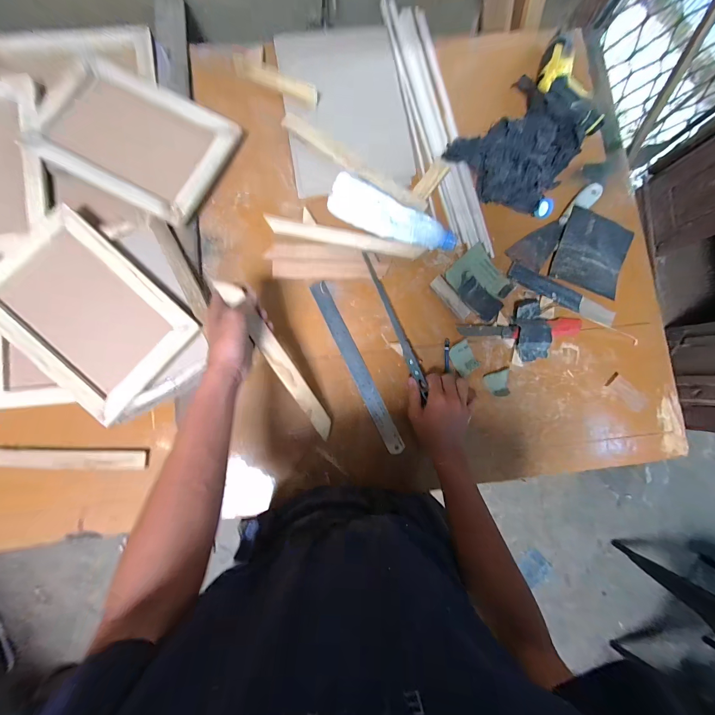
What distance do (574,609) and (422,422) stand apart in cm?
144.3

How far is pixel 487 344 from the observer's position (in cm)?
54.5

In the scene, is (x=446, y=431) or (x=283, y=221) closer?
(x=446, y=431)

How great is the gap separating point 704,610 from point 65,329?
1.89 metres

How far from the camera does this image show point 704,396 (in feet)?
2.94

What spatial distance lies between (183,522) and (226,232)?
0.45m

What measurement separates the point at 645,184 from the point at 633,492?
4.268ft

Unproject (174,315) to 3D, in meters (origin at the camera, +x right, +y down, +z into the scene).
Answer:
(-0.287, -0.065, 0.479)

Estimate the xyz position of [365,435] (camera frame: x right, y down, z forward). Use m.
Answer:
(0.013, 0.134, 0.522)

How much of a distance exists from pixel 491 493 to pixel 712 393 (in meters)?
0.80

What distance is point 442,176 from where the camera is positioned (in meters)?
0.55

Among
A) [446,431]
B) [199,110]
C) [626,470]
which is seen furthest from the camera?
[626,470]

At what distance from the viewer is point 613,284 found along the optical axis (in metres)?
0.56

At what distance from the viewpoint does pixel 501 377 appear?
542 mm

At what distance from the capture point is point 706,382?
2.974 ft

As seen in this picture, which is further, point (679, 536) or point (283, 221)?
point (679, 536)

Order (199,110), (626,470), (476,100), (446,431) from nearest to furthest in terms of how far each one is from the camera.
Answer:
(446,431)
(199,110)
(476,100)
(626,470)

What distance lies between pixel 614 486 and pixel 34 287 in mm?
1937

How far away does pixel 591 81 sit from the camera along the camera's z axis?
0.60 m

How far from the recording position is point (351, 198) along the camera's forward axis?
50.6 cm

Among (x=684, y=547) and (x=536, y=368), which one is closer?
(x=536, y=368)

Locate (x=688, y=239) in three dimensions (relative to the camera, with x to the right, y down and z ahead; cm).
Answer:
(119.5, -42.8, 110.5)

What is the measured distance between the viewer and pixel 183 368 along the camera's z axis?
49.8 cm
